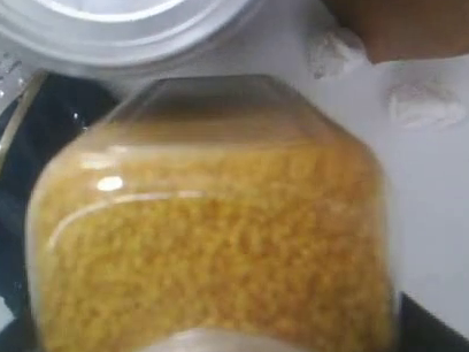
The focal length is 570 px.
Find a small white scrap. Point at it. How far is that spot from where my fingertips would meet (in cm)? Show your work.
Where the fingertips would meet: at (211, 316), depth ~ 12.0 cm
Small white scrap: at (418, 106), depth ~ 23.3 cm
Ahead = object depth - fingertip depth = 23.3 - 12.0 = 11.3 cm
Right of the fingertips ~ 8.6 cm
Down from the fingertips ~ -5.4 cm
Straight-line distance = sqrt(ahead**2 + right**2 + down**2) = sqrt(11.3**2 + 8.6**2 + (-5.4)**2) = 15.2 cm
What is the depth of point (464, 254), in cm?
25.0
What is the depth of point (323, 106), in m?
0.23
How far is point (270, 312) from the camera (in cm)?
7.9
